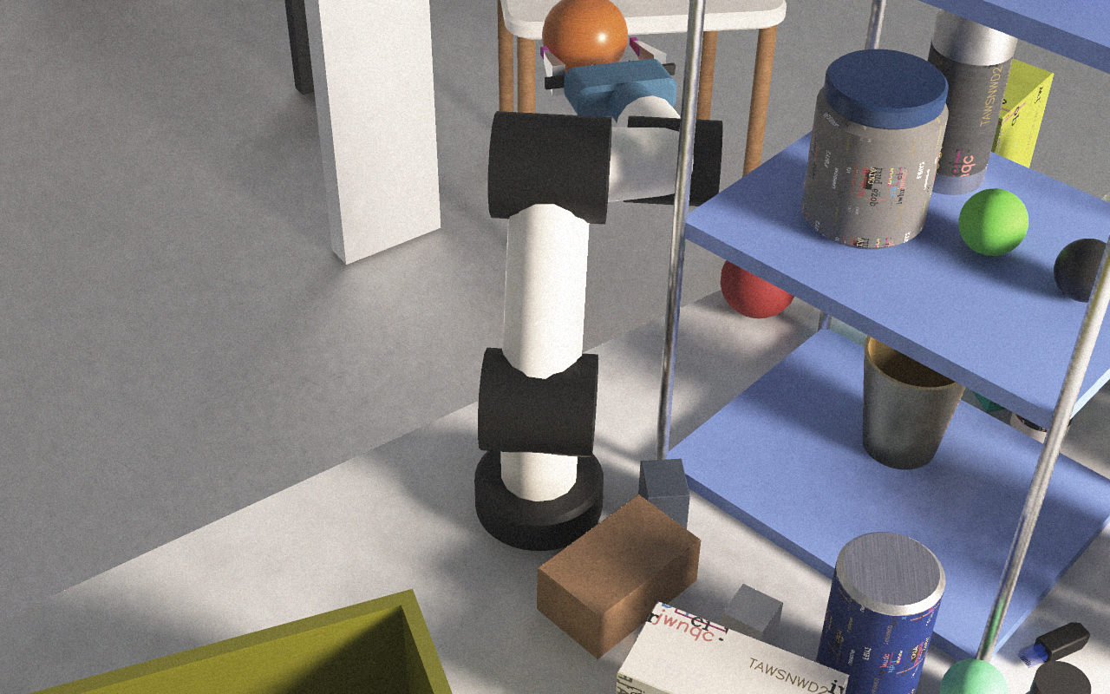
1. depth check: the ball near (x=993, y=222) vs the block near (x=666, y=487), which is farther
the block
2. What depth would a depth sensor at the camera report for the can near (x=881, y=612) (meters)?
approx. 0.875 m
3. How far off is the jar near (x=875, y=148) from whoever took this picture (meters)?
approx. 0.894 m
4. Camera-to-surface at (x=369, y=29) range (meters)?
approx. 2.275 m
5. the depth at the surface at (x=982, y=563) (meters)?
approx. 1.042 m
